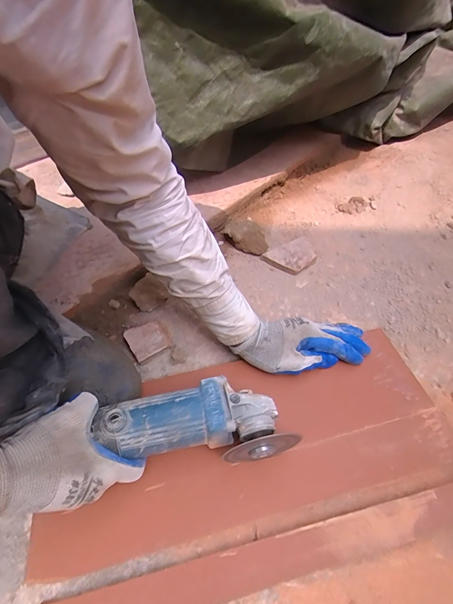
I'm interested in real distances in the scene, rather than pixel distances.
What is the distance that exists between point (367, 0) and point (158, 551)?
909 millimetres

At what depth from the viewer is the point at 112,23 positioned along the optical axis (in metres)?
0.20

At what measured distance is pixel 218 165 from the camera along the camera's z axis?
706 millimetres

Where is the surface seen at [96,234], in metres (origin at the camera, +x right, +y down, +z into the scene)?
(-0.253, -0.131, 0.618)

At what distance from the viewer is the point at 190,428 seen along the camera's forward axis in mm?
332

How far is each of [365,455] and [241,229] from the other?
1.417 feet

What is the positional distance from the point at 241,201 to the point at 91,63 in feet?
1.68

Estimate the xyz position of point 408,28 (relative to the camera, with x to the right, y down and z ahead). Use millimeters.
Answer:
(354, -530, 616)

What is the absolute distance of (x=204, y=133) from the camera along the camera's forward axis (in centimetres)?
55.0

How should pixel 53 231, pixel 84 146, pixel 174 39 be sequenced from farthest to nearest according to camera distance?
pixel 53 231 > pixel 174 39 > pixel 84 146

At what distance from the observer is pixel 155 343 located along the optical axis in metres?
0.47

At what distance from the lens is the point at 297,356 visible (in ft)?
1.38

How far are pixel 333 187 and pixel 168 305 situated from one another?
1.702ft

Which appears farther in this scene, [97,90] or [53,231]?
[53,231]

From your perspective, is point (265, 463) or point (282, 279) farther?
point (282, 279)

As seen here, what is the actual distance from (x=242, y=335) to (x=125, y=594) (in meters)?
0.29

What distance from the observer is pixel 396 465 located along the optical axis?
370 mm

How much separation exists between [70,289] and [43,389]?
0.784 feet

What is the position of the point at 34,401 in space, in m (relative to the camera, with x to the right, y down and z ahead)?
(-0.196, 0.101, 0.323)

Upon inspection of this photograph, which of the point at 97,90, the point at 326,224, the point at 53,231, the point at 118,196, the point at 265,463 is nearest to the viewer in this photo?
the point at 97,90

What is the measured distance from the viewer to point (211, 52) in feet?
1.60

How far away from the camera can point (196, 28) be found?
0.46 meters

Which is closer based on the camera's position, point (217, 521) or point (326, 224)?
point (217, 521)
